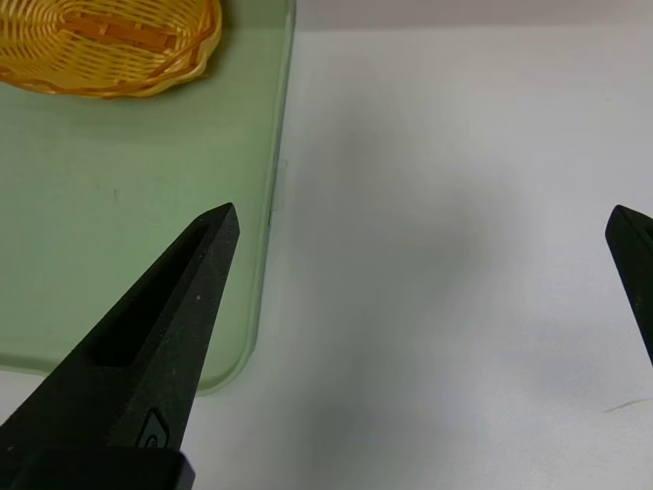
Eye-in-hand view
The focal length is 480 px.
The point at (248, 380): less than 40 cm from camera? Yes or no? Yes.
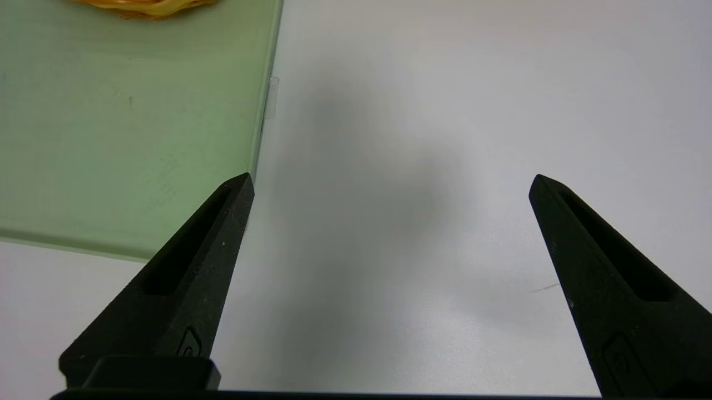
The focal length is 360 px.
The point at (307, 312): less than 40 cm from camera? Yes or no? Yes.
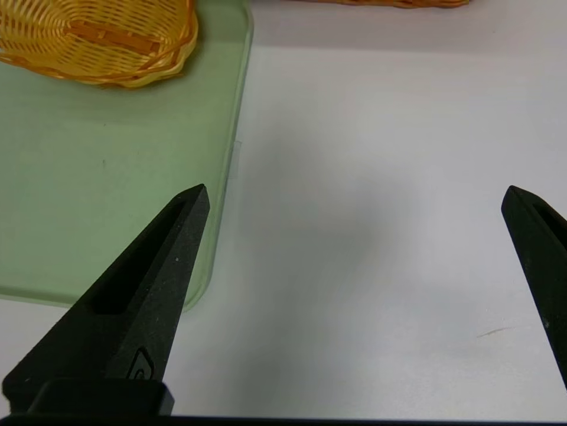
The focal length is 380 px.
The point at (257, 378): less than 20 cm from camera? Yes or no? No.
